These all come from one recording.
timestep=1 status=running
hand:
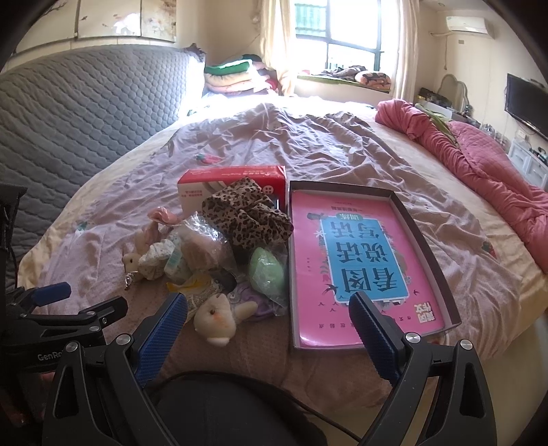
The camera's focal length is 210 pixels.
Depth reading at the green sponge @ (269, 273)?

About 8.9 inches.

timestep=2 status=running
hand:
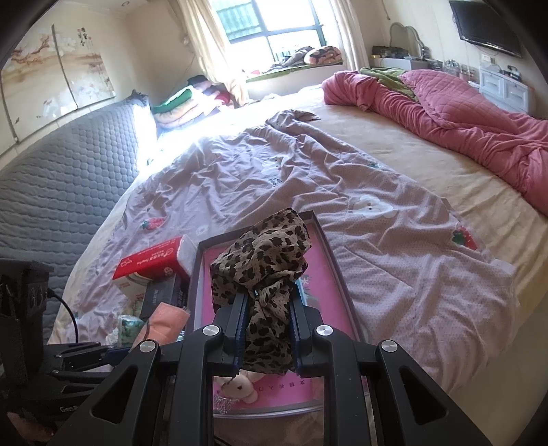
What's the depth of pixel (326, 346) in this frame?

Roughly 2.8 inches from the viewpoint.

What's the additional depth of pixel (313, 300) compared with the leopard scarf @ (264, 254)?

6.6 inches behind.

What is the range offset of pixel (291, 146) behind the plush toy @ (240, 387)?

It's 15.8 inches deeper.

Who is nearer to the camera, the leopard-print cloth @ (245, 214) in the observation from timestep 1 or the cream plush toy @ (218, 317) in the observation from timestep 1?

The cream plush toy sits closer.

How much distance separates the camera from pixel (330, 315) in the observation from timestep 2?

Maybe 10.2 inches.

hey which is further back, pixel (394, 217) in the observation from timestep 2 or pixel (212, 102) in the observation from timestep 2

Pixel (212, 102) in the observation from timestep 2, by depth.

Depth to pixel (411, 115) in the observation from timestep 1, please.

30.6 inches, roughly.

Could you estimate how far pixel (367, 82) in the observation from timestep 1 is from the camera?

Roughly 84.6 inches from the viewpoint.

